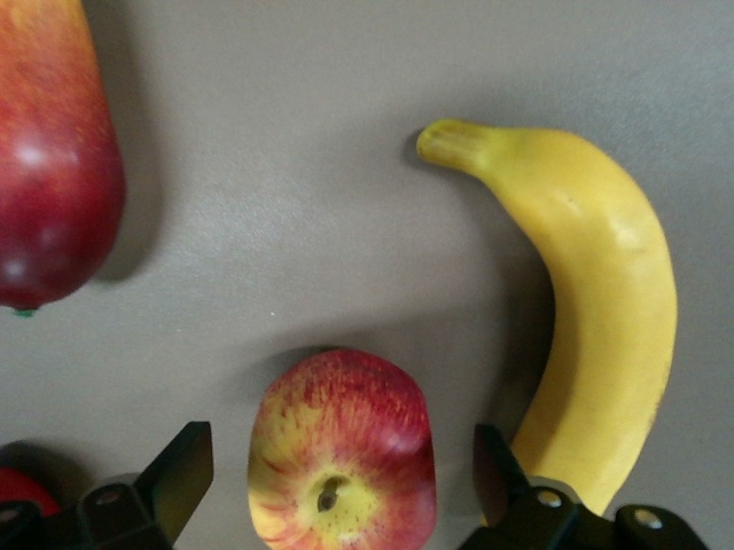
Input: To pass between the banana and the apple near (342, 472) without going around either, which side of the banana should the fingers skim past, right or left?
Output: Left
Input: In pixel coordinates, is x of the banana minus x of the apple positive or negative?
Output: Positive
